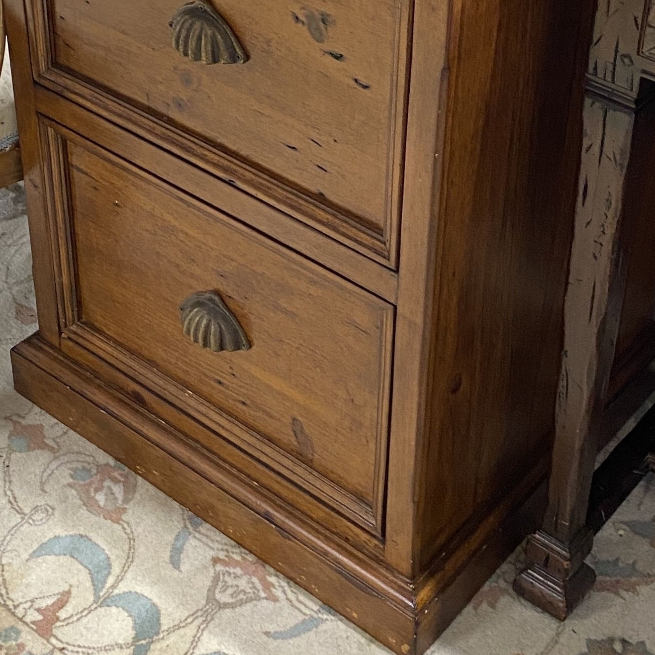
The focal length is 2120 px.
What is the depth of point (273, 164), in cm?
209.1
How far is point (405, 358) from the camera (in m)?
2.071
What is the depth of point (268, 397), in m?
2.264
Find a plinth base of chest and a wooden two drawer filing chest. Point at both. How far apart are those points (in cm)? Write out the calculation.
Plinth base of chest: pixel (279, 522), depth ≈ 229.7 cm
Wooden two drawer filing chest: pixel (315, 76), depth ≈ 199.6 cm
Difference across the image ≈ 47.5 cm
Depth difference = 229.7 − 199.6 = 30.1 cm
Straight-line distance = √(difference across the image² + depth difference²) = √(47.5² + 30.1²) = 56.2 cm
